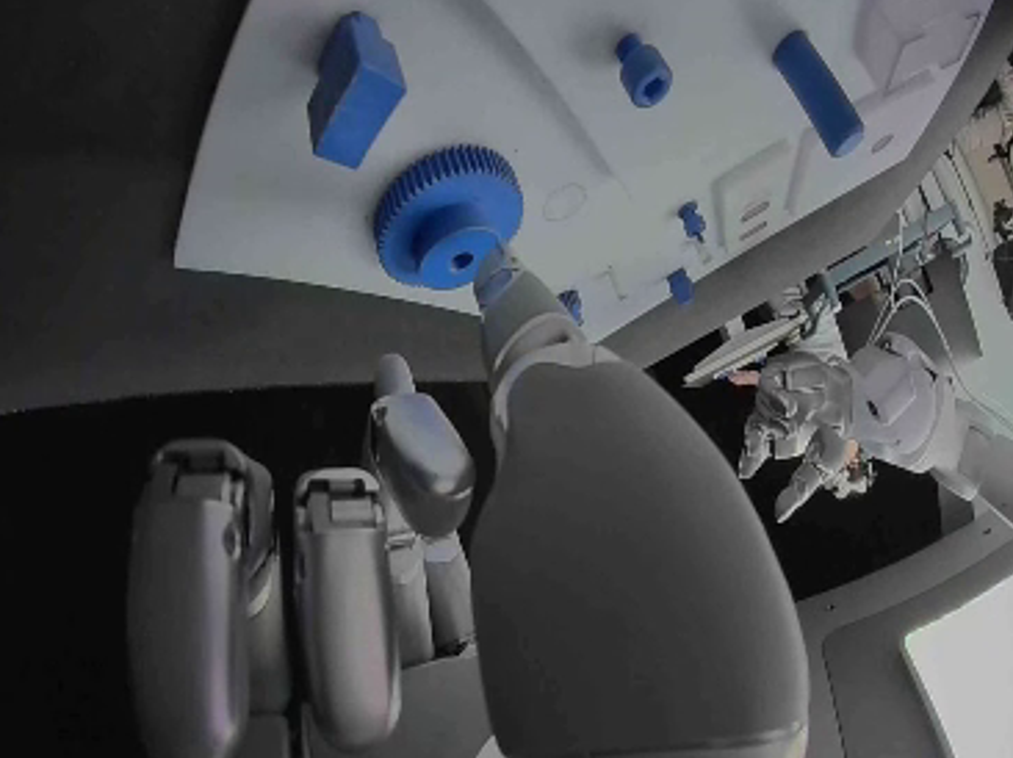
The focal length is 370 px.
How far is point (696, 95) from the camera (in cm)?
10.5
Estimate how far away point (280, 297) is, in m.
0.153
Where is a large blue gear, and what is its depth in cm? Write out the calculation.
Location: (433, 228)
Edge pixels: (391, 275), (501, 158)
Apparent size = √((501 − 391)² + (275 − 158)²) = 161 px
Actual size ≈ 5.5 cm
Distance from the camera = focal length × actual size / apparent size = 370 × 5.5 / 161 = 12.6 cm
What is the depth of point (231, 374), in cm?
18.6
